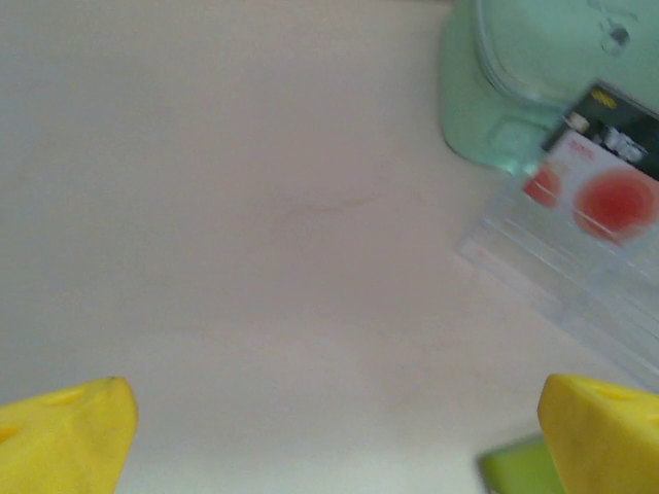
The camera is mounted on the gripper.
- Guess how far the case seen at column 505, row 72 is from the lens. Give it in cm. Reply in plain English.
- The depth of the case seen at column 505, row 72 is 31.5 cm.
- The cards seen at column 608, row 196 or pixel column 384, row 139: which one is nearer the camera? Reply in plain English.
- Depth-wise, of the cards seen at column 608, row 196 and pixel column 384, row 139, the nearer is the cards seen at column 608, row 196.
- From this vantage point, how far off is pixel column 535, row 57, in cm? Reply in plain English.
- In camera coordinates, pixel column 535, row 57 has a depth of 32.7 cm.
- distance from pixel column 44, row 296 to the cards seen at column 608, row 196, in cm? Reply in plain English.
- The straight-line distance between pixel column 44, row 296 and the cards seen at column 608, row 196 is 40.6 cm.
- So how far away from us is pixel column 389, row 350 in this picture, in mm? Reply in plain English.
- The estimated depth of pixel column 389, row 350 from the camera is 294 mm.
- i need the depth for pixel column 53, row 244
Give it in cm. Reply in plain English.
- Relative to the camera, pixel column 53, row 244 sits at a depth of 29.5 cm.
